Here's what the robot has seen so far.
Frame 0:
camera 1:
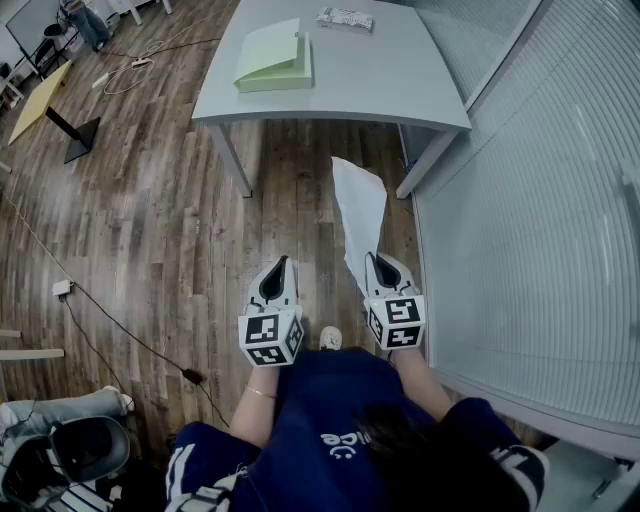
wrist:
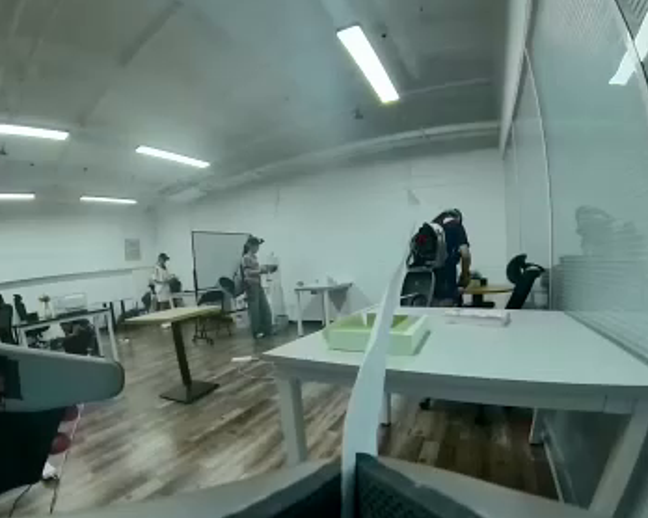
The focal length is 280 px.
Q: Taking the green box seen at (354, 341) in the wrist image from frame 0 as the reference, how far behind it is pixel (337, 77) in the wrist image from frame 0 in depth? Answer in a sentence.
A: The difference in camera distance, pixel (337, 77) in the wrist image from frame 0 minus the green box seen at (354, 341) in the wrist image from frame 0, is 3.00 m.
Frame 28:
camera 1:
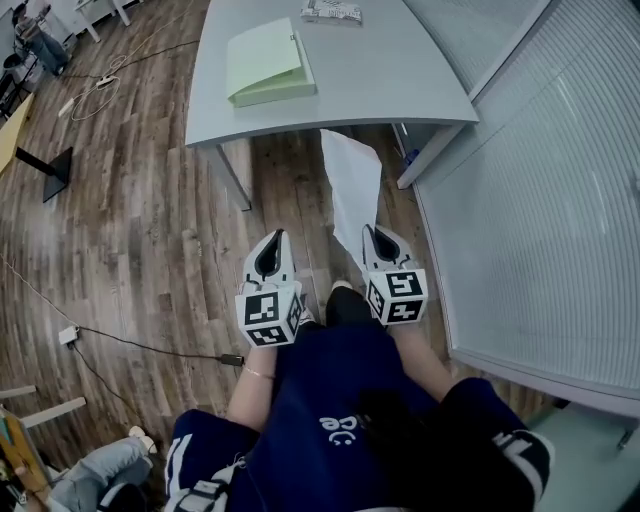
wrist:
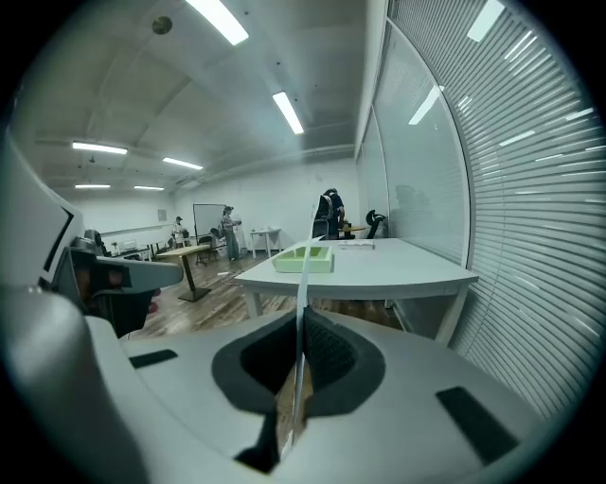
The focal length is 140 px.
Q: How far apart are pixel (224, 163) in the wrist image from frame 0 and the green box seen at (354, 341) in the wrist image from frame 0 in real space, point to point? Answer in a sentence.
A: Measured in 3D, the distance from pixel (224, 163) in the wrist image from frame 0 to the green box seen at (354, 341) in the wrist image from frame 0 is 5.54 m.
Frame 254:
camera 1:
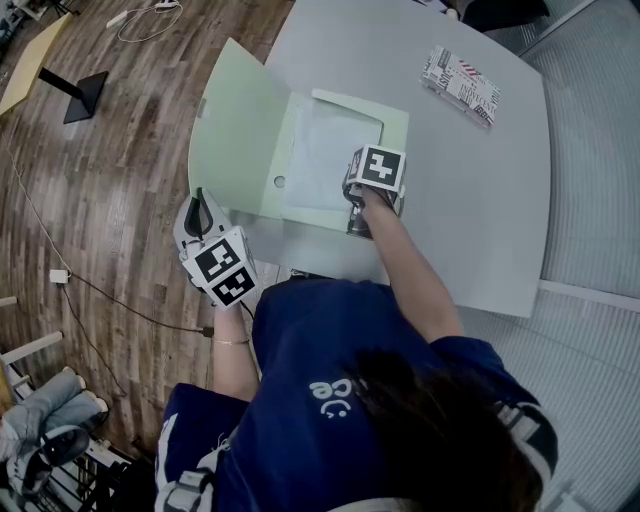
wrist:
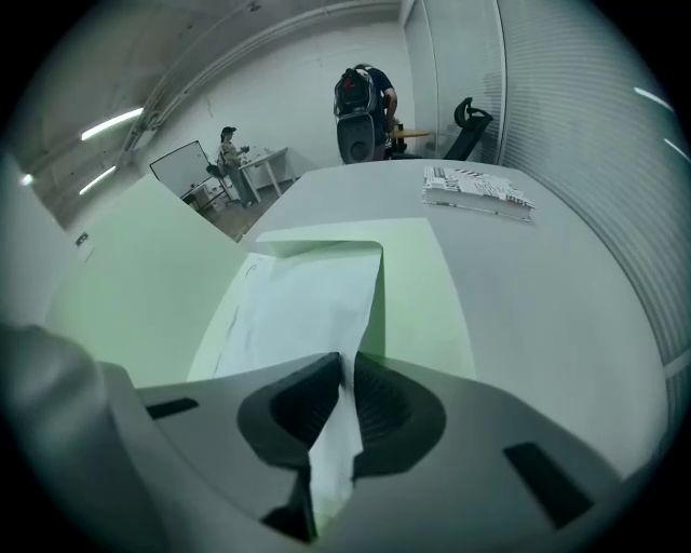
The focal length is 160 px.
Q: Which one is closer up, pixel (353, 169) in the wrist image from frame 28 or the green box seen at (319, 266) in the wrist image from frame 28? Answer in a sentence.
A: Between pixel (353, 169) in the wrist image from frame 28 and the green box seen at (319, 266) in the wrist image from frame 28, the lens is nearest to the green box seen at (319, 266) in the wrist image from frame 28.
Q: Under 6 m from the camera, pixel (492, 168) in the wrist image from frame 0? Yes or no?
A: Yes.
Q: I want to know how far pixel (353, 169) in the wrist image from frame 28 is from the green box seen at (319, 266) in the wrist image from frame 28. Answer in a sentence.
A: The Euclidean distance from pixel (353, 169) in the wrist image from frame 28 to the green box seen at (319, 266) in the wrist image from frame 28 measures 3.86 m.
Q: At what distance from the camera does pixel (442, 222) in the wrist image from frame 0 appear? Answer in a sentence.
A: The depth of pixel (442, 222) in the wrist image from frame 0 is 2.35 m.
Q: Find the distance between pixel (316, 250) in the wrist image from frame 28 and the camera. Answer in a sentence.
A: From the lens, pixel (316, 250) in the wrist image from frame 28 is about 0.87 m away.
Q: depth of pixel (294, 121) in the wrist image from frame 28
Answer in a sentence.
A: The camera is separated from pixel (294, 121) in the wrist image from frame 28 by 2.23 m.
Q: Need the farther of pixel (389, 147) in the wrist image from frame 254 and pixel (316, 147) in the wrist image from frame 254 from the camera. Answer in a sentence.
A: Of pixel (389, 147) in the wrist image from frame 254 and pixel (316, 147) in the wrist image from frame 254, the camera is farther from pixel (316, 147) in the wrist image from frame 254.
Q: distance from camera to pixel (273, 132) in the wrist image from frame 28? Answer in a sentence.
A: Seen from the camera, pixel (273, 132) in the wrist image from frame 28 lies at a depth of 3.56 m.
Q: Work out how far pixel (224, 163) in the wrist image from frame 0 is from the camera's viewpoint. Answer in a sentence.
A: The distance from the camera to pixel (224, 163) in the wrist image from frame 0 is 5.44 m.
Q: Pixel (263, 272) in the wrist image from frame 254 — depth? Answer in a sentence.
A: The scene depth at pixel (263, 272) in the wrist image from frame 254 is 0.26 m.
